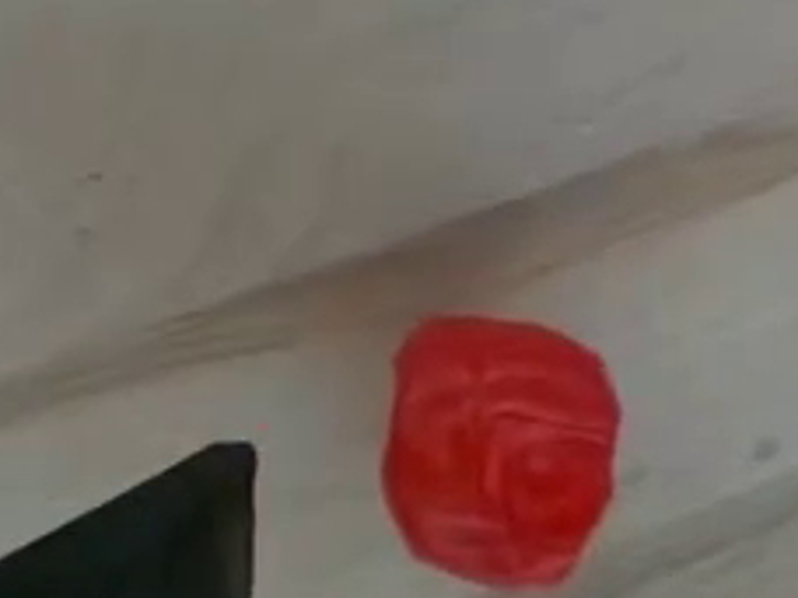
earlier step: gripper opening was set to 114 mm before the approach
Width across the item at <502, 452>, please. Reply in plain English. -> Somewhere near 2.4 cm.
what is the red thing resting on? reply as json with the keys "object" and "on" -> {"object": "red thing", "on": "pale streaked surface"}
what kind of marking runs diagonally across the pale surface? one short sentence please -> a brownish, grain-like streak runs diagonally across it.
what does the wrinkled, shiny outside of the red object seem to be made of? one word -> plastic
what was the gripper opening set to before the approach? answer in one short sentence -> the gripper opening was set to 114 mm.
